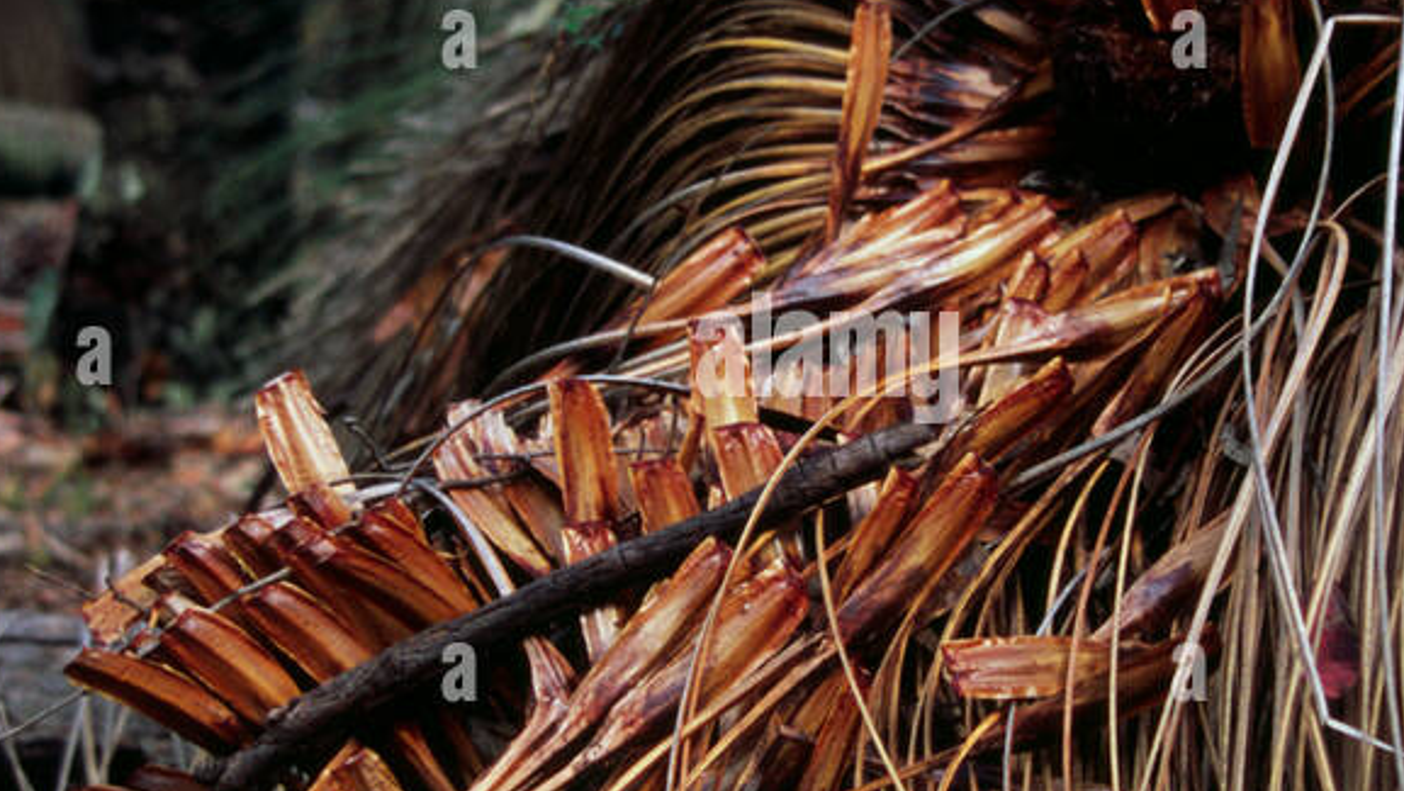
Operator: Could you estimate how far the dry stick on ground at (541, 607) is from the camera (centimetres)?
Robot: 110.7
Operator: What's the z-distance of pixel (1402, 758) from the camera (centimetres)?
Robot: 98.4
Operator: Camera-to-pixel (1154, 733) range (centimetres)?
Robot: 107.4
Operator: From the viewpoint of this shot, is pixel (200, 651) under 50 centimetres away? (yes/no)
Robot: no
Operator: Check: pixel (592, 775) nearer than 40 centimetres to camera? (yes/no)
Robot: no
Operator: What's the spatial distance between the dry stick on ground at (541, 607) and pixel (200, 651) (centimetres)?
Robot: 13.3
